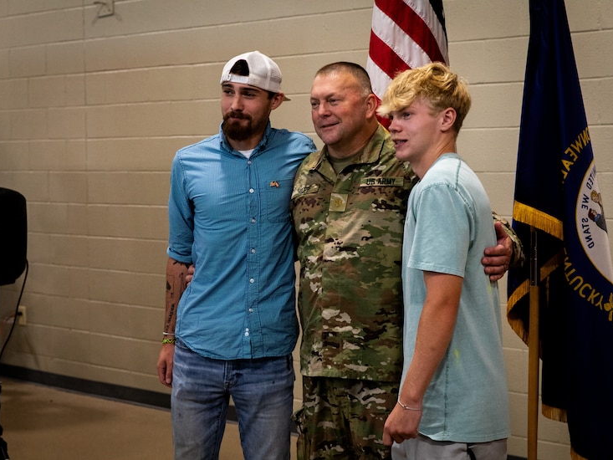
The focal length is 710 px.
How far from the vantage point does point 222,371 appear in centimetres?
205

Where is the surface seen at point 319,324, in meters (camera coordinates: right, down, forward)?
(0.04, 0.26, 1.92)

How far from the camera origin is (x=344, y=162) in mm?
1966

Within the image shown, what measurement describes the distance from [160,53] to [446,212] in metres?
2.88

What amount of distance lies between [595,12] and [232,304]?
6.41ft

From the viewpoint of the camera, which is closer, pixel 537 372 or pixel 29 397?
pixel 537 372

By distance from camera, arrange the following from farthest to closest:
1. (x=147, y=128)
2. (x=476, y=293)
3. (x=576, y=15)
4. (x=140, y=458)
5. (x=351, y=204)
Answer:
(x=147, y=128), (x=140, y=458), (x=576, y=15), (x=351, y=204), (x=476, y=293)

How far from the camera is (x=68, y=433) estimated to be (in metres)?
3.77

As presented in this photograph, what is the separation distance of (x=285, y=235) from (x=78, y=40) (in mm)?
2814

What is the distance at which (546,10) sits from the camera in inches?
83.0

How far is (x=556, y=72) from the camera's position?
2102 millimetres

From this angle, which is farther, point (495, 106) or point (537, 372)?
point (495, 106)

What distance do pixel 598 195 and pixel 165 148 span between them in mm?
2557

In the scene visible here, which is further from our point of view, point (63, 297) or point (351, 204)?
point (63, 297)

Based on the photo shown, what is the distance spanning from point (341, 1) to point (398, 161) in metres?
1.75

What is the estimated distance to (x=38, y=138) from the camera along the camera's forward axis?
14.9 ft

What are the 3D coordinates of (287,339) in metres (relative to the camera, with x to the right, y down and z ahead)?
(-0.06, 0.32, 2.08)

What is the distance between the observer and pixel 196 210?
2.11 meters

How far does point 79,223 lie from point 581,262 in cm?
322

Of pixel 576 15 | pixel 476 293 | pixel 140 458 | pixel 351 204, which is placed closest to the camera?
pixel 476 293

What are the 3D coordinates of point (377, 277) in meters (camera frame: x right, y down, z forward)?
(0.19, 0.12, 1.86)

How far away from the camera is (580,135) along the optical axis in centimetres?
211

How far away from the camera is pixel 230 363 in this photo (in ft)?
6.72
